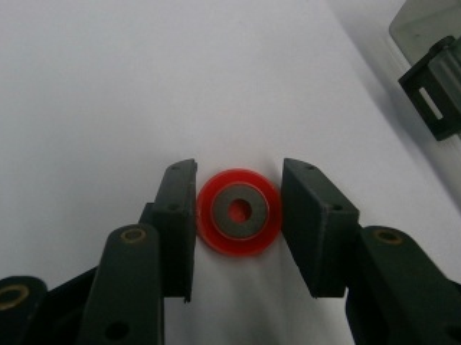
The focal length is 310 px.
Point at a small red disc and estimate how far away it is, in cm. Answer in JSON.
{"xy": [238, 197], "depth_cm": 10.4}
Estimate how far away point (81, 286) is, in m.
0.066
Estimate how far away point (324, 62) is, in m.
0.124
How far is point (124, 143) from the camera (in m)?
0.120
